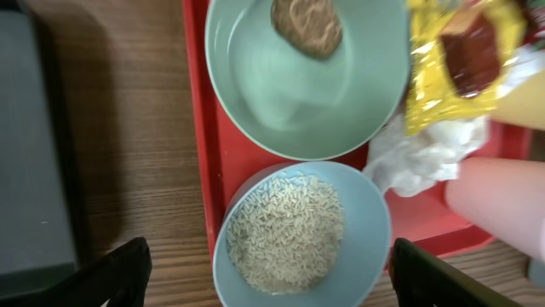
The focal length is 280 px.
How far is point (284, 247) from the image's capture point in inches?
7.72

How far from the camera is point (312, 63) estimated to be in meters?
0.19

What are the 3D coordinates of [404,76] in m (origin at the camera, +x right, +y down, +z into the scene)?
(0.076, -0.045, 0.159)

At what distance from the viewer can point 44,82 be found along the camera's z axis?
6.03 inches

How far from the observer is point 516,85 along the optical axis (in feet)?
0.51

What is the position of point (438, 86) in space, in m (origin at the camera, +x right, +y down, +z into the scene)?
(0.094, -0.039, 0.156)

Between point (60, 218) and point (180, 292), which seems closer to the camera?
point (60, 218)

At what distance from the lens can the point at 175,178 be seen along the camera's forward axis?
18.6cm

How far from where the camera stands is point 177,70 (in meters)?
0.17

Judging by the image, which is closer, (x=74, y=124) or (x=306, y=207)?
(x=74, y=124)

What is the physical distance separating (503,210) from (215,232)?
0.21 metres

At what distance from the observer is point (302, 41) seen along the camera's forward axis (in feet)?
0.55

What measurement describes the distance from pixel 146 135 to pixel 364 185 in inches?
5.63

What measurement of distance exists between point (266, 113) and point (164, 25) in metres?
0.08

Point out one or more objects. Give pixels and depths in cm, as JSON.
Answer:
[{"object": "lump bowl", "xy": [289, 94], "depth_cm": 19.2}, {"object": "rice bowl", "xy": [366, 230], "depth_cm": 19.6}, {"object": "tissue", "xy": [416, 158], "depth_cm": 17.9}]

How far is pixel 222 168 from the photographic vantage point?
0.628 feet

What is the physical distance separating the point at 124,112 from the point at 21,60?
2.17 inches

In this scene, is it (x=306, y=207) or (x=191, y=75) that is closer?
(x=191, y=75)
